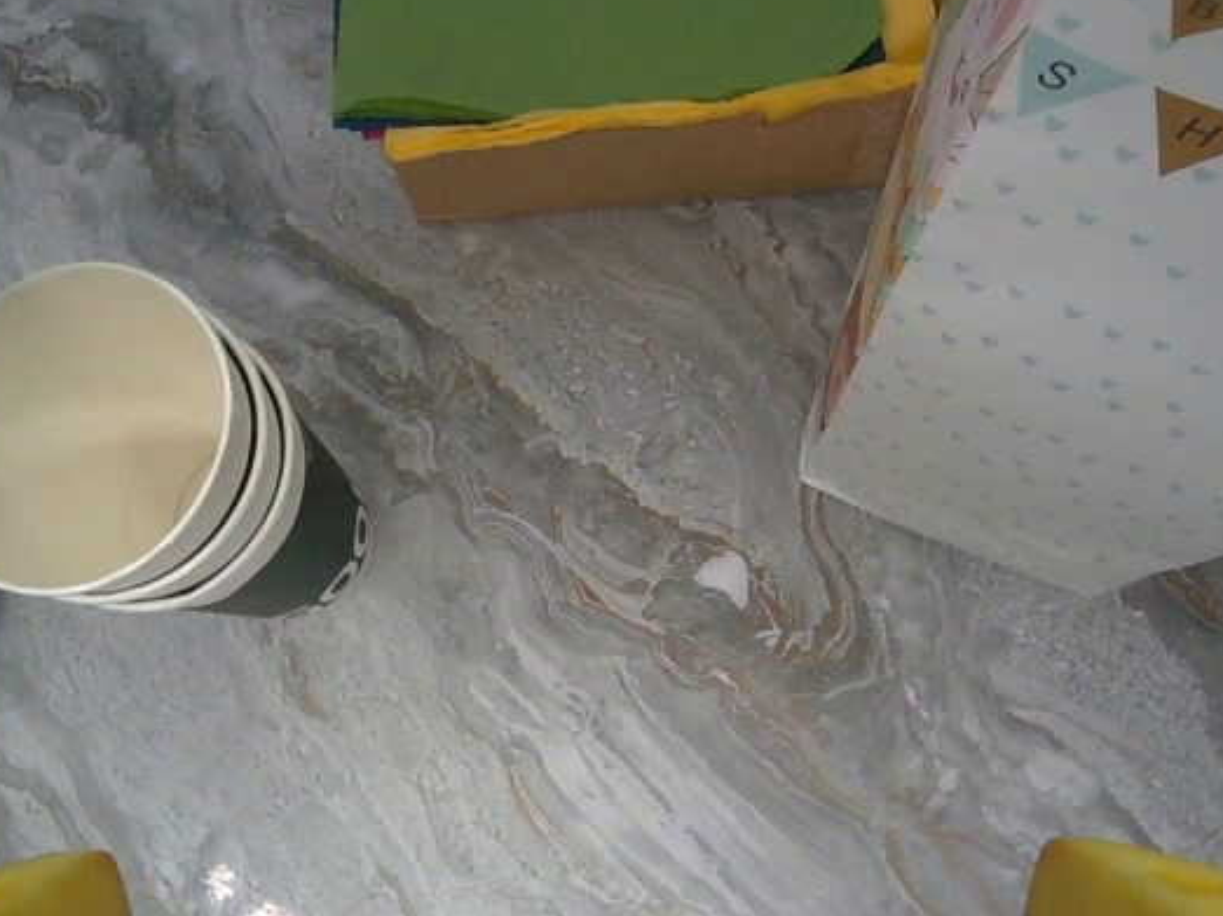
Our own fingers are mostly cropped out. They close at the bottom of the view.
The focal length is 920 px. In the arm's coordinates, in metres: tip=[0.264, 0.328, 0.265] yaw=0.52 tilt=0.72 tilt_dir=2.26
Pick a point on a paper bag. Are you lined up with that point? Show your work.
Paper bag: pixel (1107, 286)
Going straight down, the gripper lands at: (680, 823)
Error right in the image ≈ 0.089 m
Error up in the image ≈ 0.098 m
Image right, in the arm's axes = (cos(yaw), sin(yaw)) = (cos(0.52), sin(0.52)) = (0.868, 0.497)
Image up, in the arm's axes = (-sin(yaw), cos(yaw)) = (-0.497, 0.868)
Move = error right · image right + error up · image up = 0.089 · (0.868, 0.497) + 0.098 · (-0.497, 0.868) = (0.029, 0.129) m
New position = tip + move = (0.264, 0.328) + (0.029, 0.129) = (0.293, 0.457) m
Distance to move = √(0.029² + 0.129²) = 0.132 m
Lined up (within 0.02 m)? 0.132 ≥ 0.02, so no
